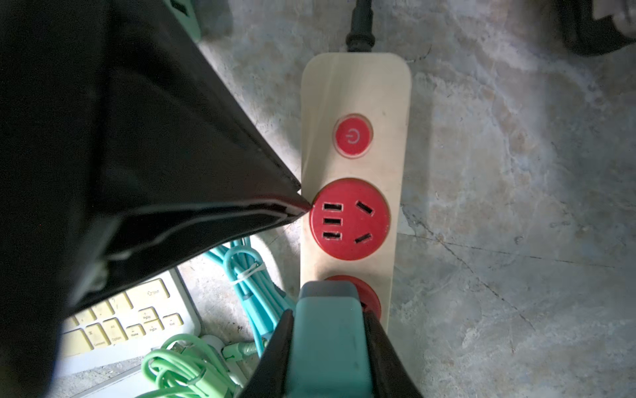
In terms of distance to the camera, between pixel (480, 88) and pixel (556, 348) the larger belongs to pixel (556, 348).
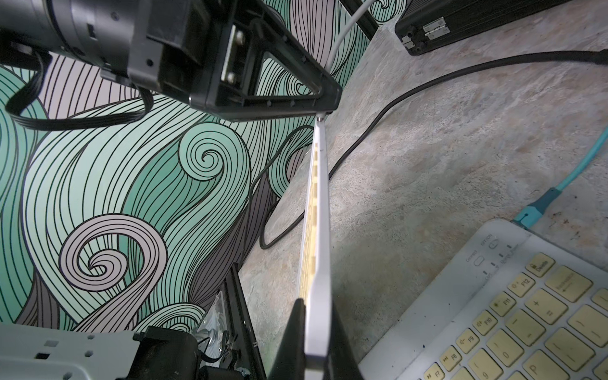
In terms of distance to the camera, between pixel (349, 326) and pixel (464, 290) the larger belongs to pixel (349, 326).
